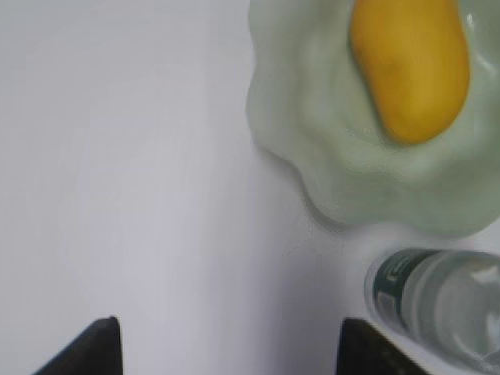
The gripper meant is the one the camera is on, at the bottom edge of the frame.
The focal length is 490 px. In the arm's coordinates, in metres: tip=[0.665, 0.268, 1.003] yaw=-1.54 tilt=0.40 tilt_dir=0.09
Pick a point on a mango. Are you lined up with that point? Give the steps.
Mango: at (410, 49)
Where the gripper would land: (230, 284)
Gap right in the image ~ 0.103 m
Gap up in the image ~ 0.142 m
Image right, in the arm's axes = (cos(yaw), sin(yaw)) = (cos(-1.54), sin(-1.54)) = (0.031, -1.000)
Image up, in the arm's axes = (-sin(yaw), cos(yaw)) = (1.000, 0.031)
Move = gap right * image right + gap up * image up = 0.103 * (0.031, -1.000) + 0.142 * (1.000, 0.031) = (0.145, -0.099) m
Goal = tip + move = (0.665, 0.268) + (0.145, -0.099) = (0.810, 0.169) m
Length of the move = sqrt(0.145**2 + (-0.099)**2) = 0.176 m
Lined up (within 0.02 m)? 0.176 >= 0.02, so no
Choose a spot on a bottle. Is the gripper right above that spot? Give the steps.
Bottle: at (465, 304)
Where the gripper would land: (230, 284)
Gap right in the image ~ 0.099 m
Gap up in the image ~ 0.005 m, after correcting for the viewing angle (in raw pixels, the point is below the landing spot)
Image right, in the arm's axes = (cos(yaw), sin(yaw)) = (cos(-1.54), sin(-1.54)) = (0.031, -1.000)
Image up, in the arm's axes = (-sin(yaw), cos(yaw)) = (1.000, 0.031)
Move = gap right * image right + gap up * image up = 0.099 * (0.031, -1.000) + 0.005 * (1.000, 0.031) = (0.008, -0.099) m
Goal = tip + move = (0.665, 0.268) + (0.008, -0.099) = (0.673, 0.169) m
Length of the move = sqrt(0.008**2 + (-0.099)**2) = 0.099 m
Lined up (within 0.02 m)? 0.099 >= 0.02, so no
